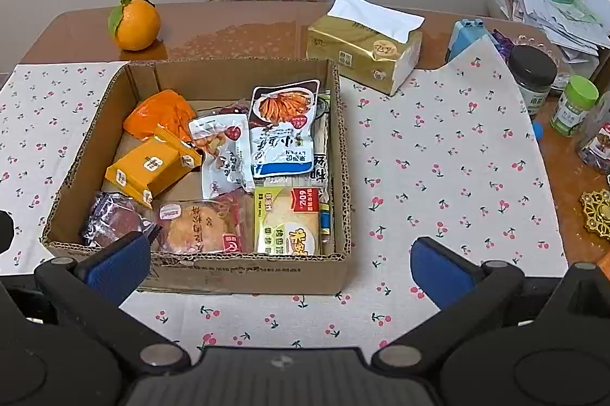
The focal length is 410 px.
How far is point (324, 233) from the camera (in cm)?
36.0
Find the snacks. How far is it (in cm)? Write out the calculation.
Location: (236, 169)
Edge pixels: (204, 157), (250, 149)
Apparent size = sqrt((250 - 204)^2 + (157 - 149)^2) = 47 px
Actual size ≈ 4.8 cm
Distance from the camera = focal length * actual size / apparent size = 410 * 4.8 / 47 = 41.9 cm
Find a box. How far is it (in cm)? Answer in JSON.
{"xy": [242, 274], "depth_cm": 30.6}
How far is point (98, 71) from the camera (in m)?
0.565
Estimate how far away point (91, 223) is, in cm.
35.5
